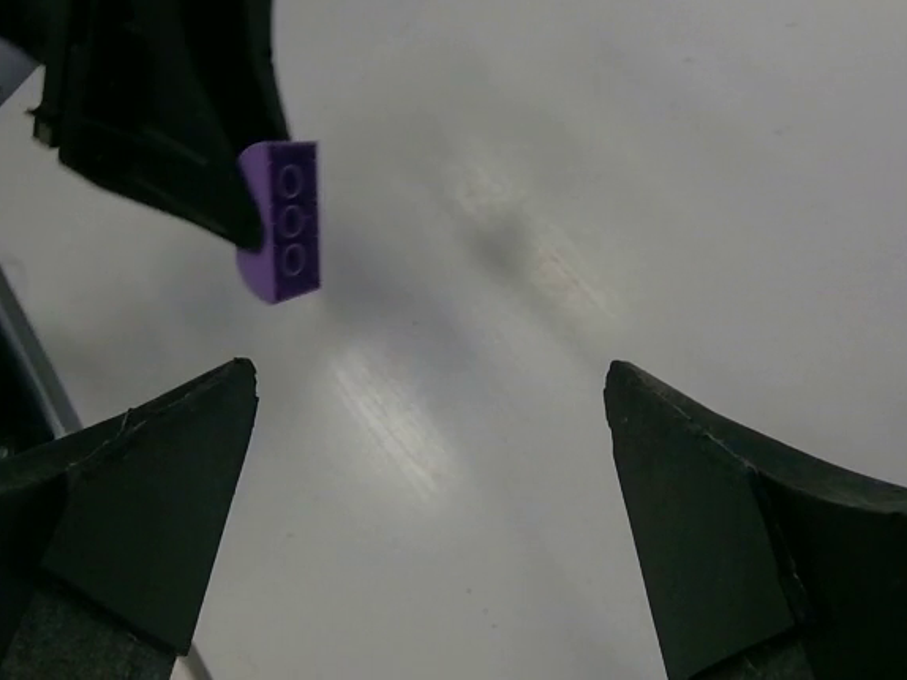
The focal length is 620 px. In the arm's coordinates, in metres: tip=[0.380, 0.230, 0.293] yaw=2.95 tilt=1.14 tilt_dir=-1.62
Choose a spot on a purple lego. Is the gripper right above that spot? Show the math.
Purple lego: pixel (282, 272)
Where the gripper would land: (571, 423)
Gap right in the picture ≈ -0.086 m
Gap up in the picture ≈ 0.051 m
Picture right, in the arm's axes = (cos(yaw), sin(yaw)) = (cos(2.95), sin(2.95)) = (-0.982, 0.190)
Picture up, in the arm's axes = (-sin(yaw), cos(yaw)) = (-0.190, -0.982)
Move = gap right * picture right + gap up * picture up = -0.086 * (-0.982, 0.190) + 0.051 * (-0.190, -0.982) = (0.075, -0.066) m
New position = tip + move = (0.380, 0.230) + (0.075, -0.066) = (0.455, 0.164) m
Length of the move = sqrt(0.075^2 + (-0.066)^2) = 0.100 m
Lined up (within 0.02 m)? 0.100 >= 0.02, so no
